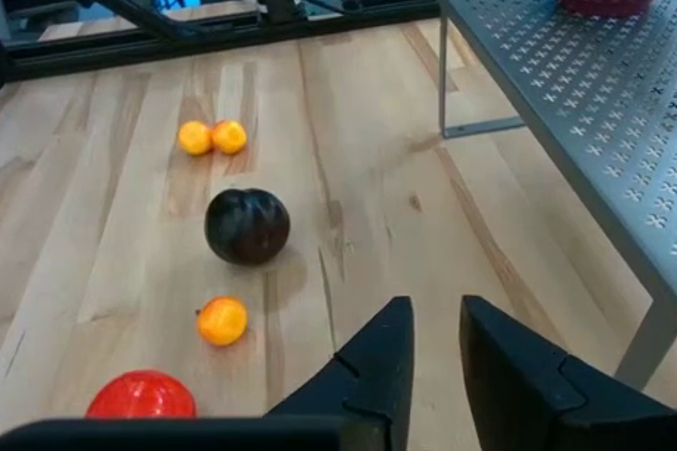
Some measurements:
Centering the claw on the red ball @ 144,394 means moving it 145 mm to the left and 106 mm down.
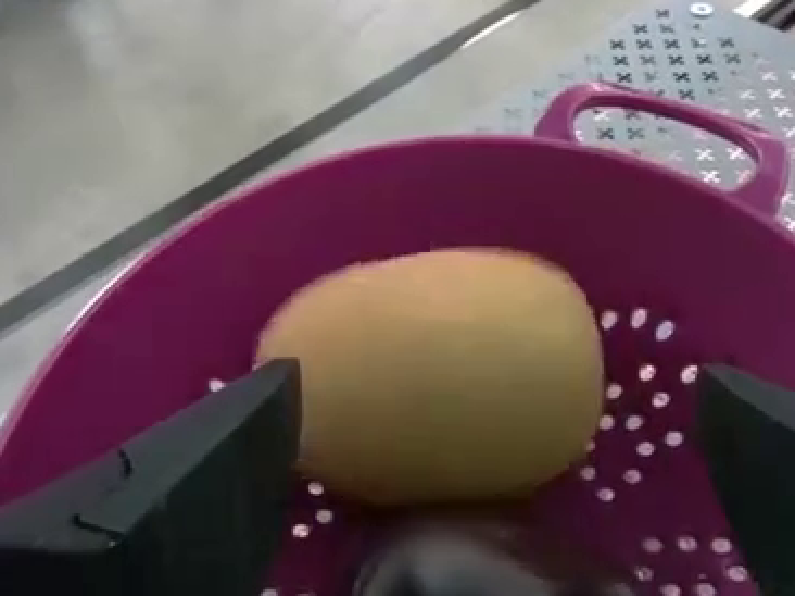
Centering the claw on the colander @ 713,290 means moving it 47 mm to the right and 1 mm up.
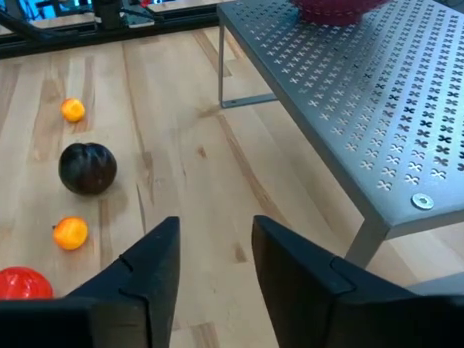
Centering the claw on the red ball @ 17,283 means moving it 145 mm to the left and 106 mm down.
